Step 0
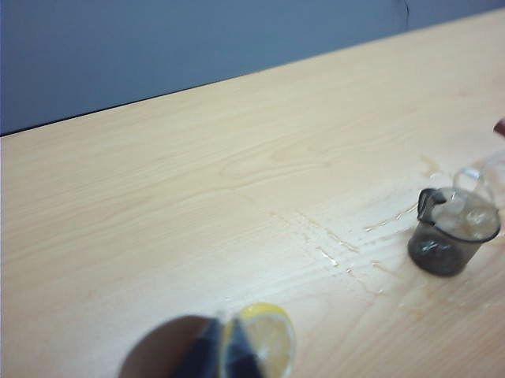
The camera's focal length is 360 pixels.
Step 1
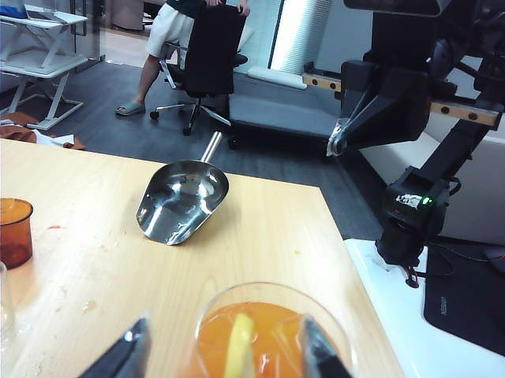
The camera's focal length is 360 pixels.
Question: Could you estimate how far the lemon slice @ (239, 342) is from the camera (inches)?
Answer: 5.7

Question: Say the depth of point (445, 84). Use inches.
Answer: 11.4

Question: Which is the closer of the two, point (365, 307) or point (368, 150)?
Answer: point (365, 307)

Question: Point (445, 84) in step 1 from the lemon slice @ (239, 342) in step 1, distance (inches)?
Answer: 10.2

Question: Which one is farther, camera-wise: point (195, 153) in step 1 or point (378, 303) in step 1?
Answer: point (195, 153) in step 1

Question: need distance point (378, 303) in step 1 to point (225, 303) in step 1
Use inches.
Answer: 14.9

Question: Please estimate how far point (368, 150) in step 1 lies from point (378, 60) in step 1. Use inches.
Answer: 97.9

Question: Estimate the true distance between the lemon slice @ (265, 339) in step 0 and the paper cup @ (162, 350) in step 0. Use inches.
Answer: 2.4

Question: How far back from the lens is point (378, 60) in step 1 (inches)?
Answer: 12.1

